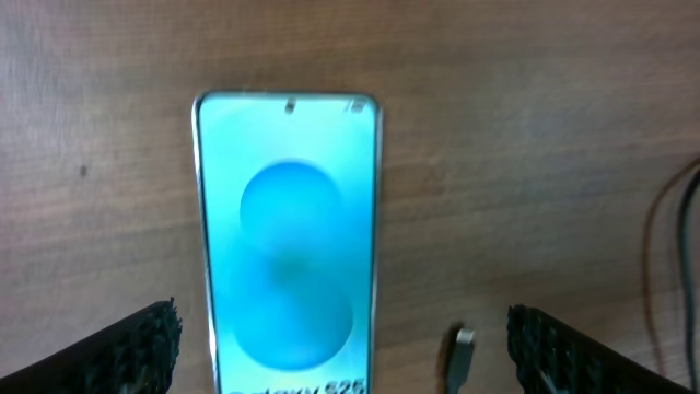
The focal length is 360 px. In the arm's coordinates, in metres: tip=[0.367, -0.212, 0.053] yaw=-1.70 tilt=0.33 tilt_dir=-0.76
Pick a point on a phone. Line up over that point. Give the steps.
Phone: at (288, 146)
Going straight down, the gripper lands at: (321, 253)
Error right in the image ≈ -0.013 m
Error up in the image ≈ 0.045 m
Image right, in the arm's axes = (cos(yaw), sin(yaw)) = (cos(-1.70), sin(-1.70)) = (-0.129, -0.992)
Image up, in the arm's axes = (-sin(yaw), cos(yaw)) = (0.992, -0.129)
Move = error right · image right + error up · image up = -0.013 · (-0.129, -0.992) + 0.045 · (0.992, -0.129) = (0.046, 0.007) m
Goal = tip + move = (0.367, -0.212) + (0.046, 0.007) = (0.413, -0.205) m
Distance to move = √(0.046² + 0.007²) = 0.047 m
Lined up to begin with (within 0.02 m)? 0.047 ≥ 0.02, so no
